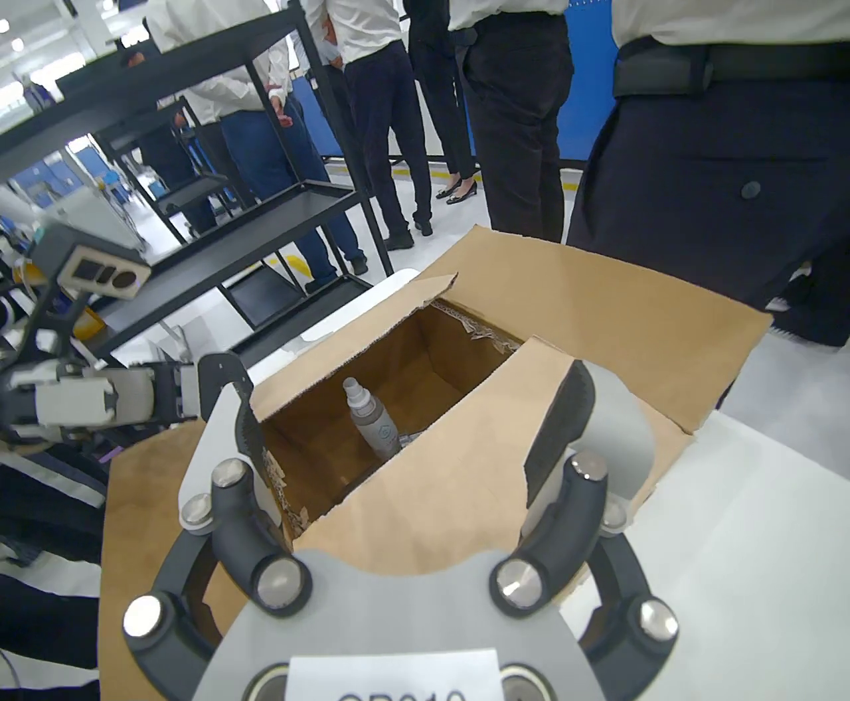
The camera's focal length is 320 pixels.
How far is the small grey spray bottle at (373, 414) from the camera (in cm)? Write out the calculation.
True size ~ 3.4 cm
Edges: (356, 426), (385, 408)
Size in pixels = sqrt((385 - 356)**2 + (426 - 408)**2) = 34 px
Depth = focal length * true size / size in pixels = 320 * 3.4 / 34 = 32.0 cm
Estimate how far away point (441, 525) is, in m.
0.176
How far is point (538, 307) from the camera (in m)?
0.282
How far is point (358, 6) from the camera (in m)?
1.198
